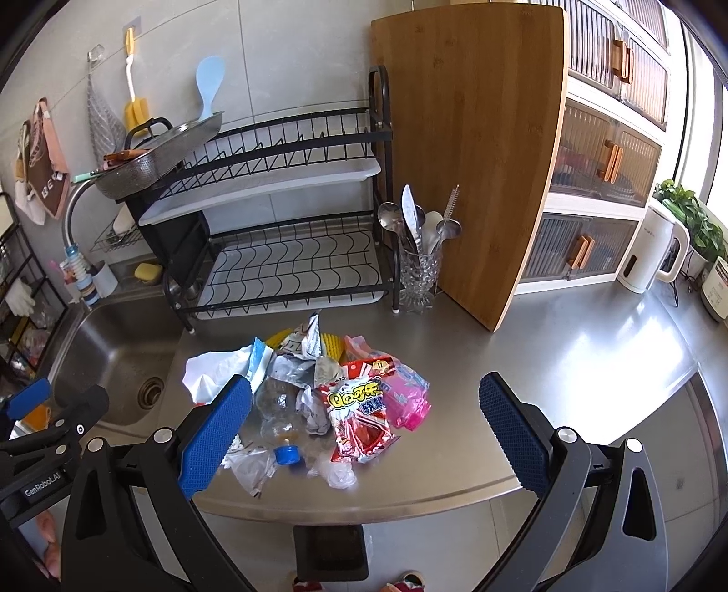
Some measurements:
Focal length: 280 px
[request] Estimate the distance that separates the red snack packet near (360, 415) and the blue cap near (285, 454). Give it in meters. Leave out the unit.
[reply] 0.107
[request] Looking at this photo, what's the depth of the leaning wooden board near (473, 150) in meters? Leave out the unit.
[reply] 0.321
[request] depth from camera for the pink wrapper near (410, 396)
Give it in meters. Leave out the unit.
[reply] 0.357
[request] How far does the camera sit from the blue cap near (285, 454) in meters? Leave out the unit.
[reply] 0.292
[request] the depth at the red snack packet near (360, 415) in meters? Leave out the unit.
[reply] 0.333
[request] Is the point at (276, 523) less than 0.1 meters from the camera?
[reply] No
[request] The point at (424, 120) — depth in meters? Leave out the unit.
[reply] 0.366
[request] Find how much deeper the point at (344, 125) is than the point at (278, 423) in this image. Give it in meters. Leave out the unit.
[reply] 0.149
